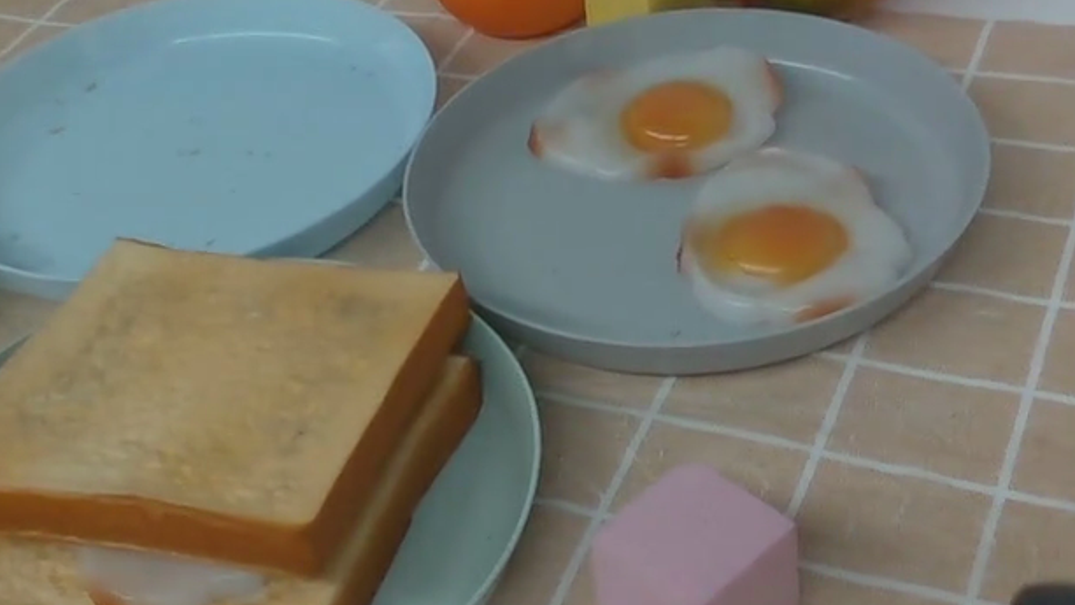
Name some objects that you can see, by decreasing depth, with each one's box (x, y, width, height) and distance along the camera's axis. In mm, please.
fried egg: [528, 46, 256, 135]; 548 mm
gray plate: [403, 9, 588, 365]; 505 mm
fried egg: [679, 147, 233, 179]; 493 mm

